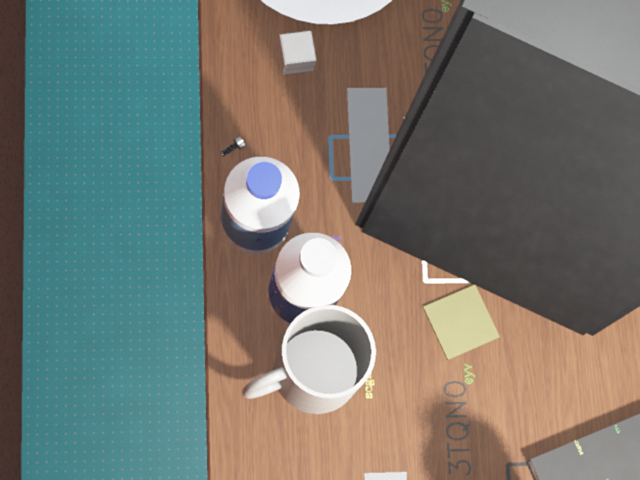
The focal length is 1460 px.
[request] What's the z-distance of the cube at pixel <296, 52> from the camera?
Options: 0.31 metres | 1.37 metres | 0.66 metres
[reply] 1.37 metres
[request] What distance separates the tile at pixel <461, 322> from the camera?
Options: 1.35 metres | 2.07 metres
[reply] 1.35 metres
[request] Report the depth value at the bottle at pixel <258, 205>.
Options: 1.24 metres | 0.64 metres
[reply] 1.24 metres
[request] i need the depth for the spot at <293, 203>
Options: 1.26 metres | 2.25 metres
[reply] 1.26 metres
